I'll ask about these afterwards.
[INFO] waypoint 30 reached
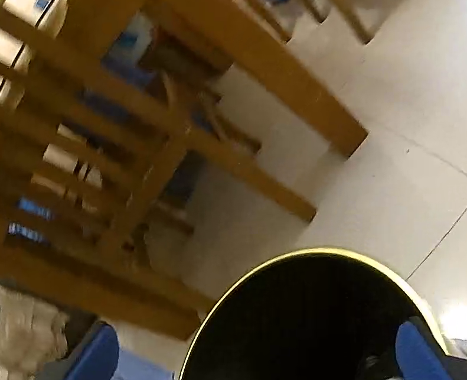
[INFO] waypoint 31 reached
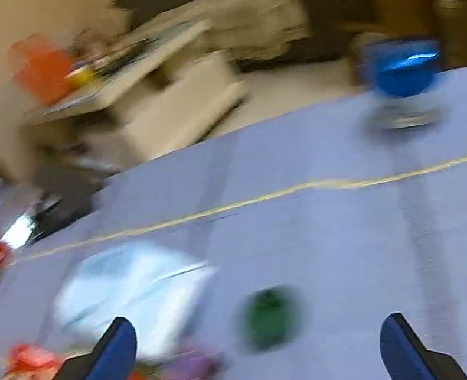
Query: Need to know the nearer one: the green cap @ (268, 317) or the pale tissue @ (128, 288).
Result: The green cap.
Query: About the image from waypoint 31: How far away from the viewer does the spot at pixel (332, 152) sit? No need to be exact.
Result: Approximately 29 cm.
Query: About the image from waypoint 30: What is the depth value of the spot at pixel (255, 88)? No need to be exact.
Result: Approximately 151 cm.
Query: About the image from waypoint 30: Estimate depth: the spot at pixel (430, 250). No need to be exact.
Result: Approximately 61 cm.
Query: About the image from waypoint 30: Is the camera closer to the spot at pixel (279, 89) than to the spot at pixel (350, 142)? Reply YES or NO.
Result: YES.
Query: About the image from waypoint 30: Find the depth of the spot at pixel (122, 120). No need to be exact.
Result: Approximately 67 cm.
